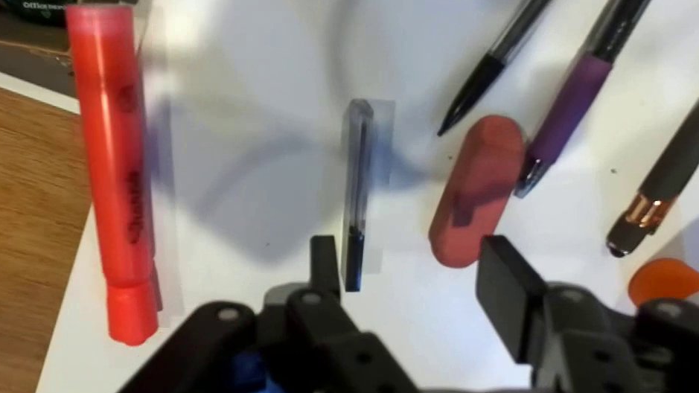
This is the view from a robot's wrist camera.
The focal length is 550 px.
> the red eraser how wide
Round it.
2 centimetres
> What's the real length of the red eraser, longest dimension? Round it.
6 centimetres
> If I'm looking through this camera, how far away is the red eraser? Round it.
20 centimetres
